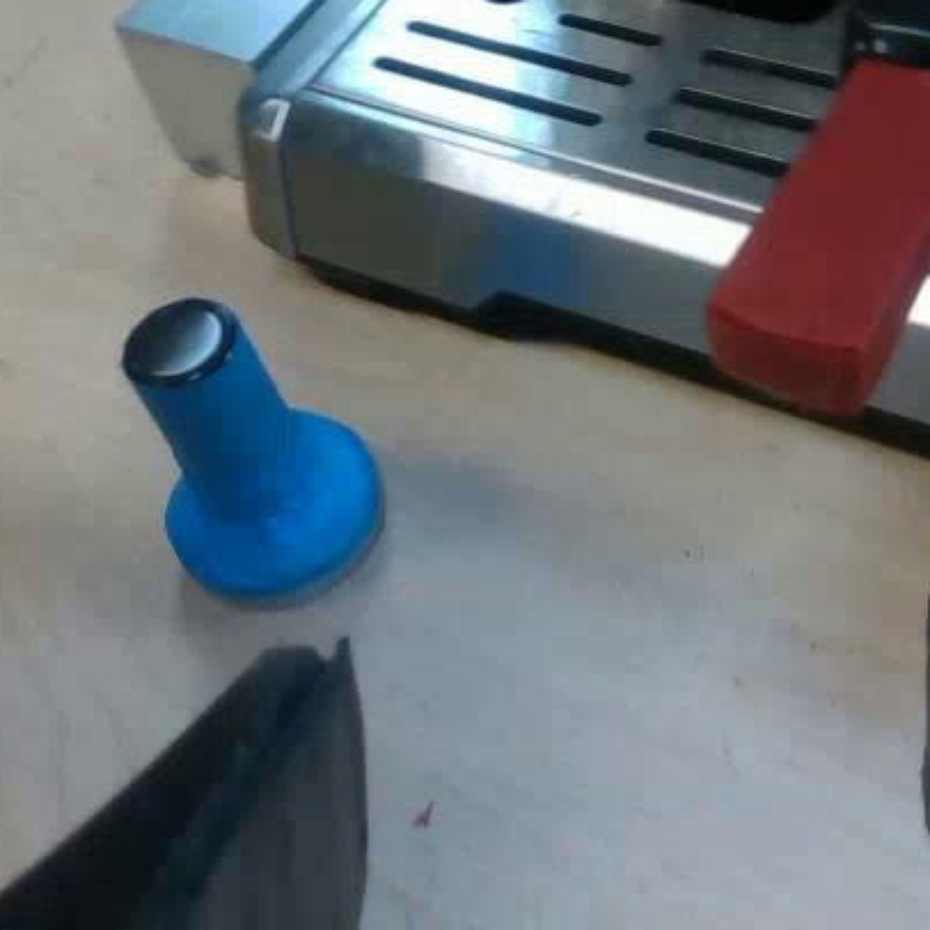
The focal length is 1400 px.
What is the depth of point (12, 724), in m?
0.32
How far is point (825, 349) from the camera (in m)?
0.16
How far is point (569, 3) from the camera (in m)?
0.36
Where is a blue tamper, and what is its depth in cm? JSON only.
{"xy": [276, 507], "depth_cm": 31.9}
